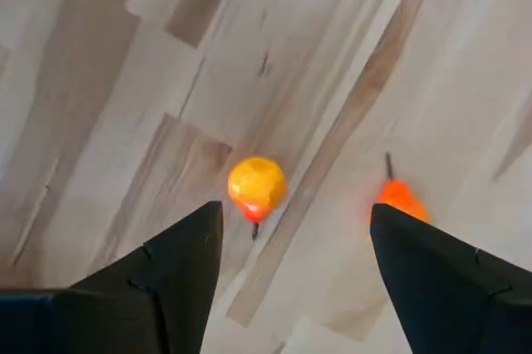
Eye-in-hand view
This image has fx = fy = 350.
Q1. If this photo were flipped top-to-bottom, would the small round orange-yellow fruit at [257, 184] be to the left or right of the thin dark stem at [389, 166]? Return JSON.
A1. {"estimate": "left"}

Q2. If this photo were printed on thin paper, held up to a light and viewed from the back, on which side would the thin dark stem at [389, 166] be: right or left? Return JSON.
A2. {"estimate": "left"}

